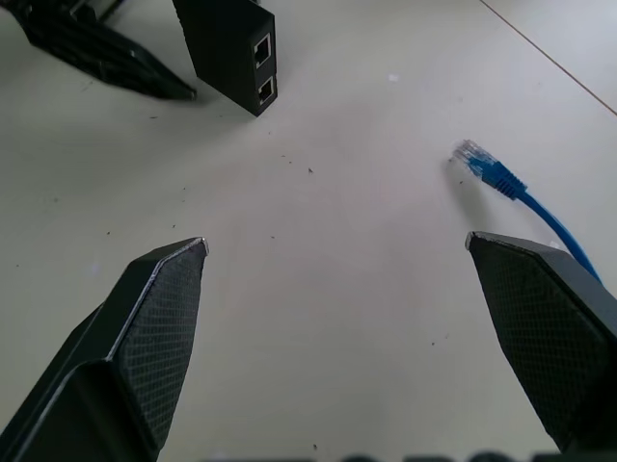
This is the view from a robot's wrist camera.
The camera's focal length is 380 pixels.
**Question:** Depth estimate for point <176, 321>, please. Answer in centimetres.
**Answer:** 7.8 centimetres

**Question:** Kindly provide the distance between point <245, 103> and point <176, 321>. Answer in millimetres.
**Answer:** 156 millimetres

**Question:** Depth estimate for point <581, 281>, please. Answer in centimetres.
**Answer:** 6.7 centimetres

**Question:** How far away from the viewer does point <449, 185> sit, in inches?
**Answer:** 7.8 inches

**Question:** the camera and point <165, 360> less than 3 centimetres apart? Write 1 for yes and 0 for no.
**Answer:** 0

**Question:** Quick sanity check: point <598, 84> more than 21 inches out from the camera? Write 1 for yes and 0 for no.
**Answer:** 0

